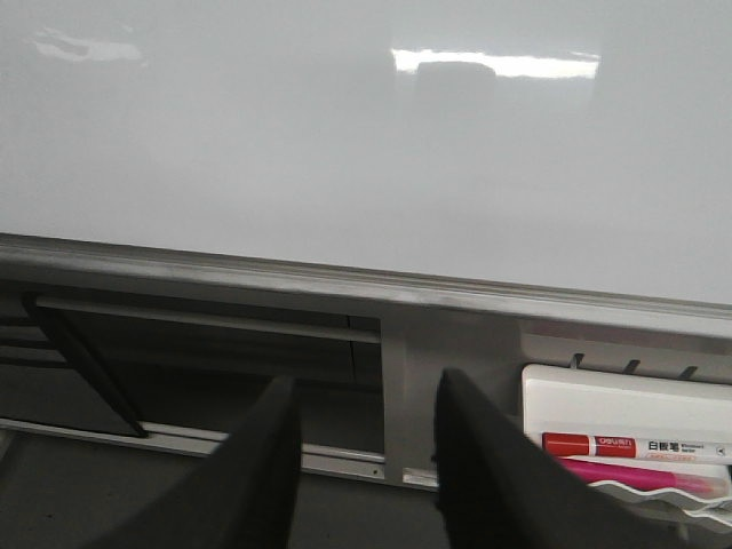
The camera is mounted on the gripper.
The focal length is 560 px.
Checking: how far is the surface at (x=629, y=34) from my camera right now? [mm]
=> 257 millimetres
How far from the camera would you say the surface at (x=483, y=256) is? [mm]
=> 311 millimetres
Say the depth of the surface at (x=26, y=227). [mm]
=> 352 millimetres
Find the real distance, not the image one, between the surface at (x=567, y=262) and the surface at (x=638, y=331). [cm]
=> 5.6 centimetres
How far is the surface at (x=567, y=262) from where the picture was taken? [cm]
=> 30.4 centimetres
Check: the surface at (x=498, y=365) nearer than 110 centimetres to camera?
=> yes
